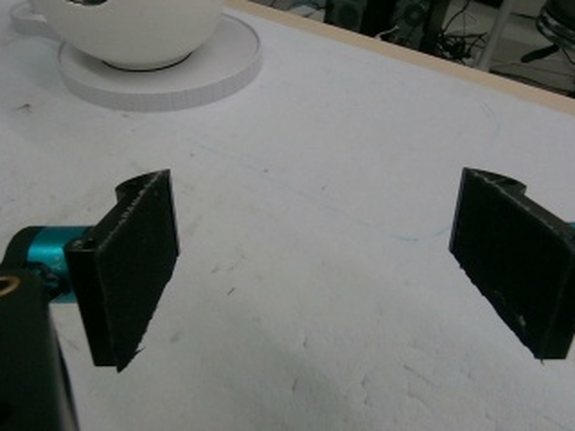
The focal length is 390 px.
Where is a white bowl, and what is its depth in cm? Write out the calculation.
Pixel: (139, 33)
Edges: (60, 35), (211, 35)
Size in the image = 211 - 60 = 151 px
Actual size ≈ 10.4 cm
Depth = focal length · actual size / size in the image = 390 · 10.4 / 151 = 26.9 cm
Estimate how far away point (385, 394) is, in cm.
15.5
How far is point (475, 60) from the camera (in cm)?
174.5
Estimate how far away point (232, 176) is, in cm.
23.8
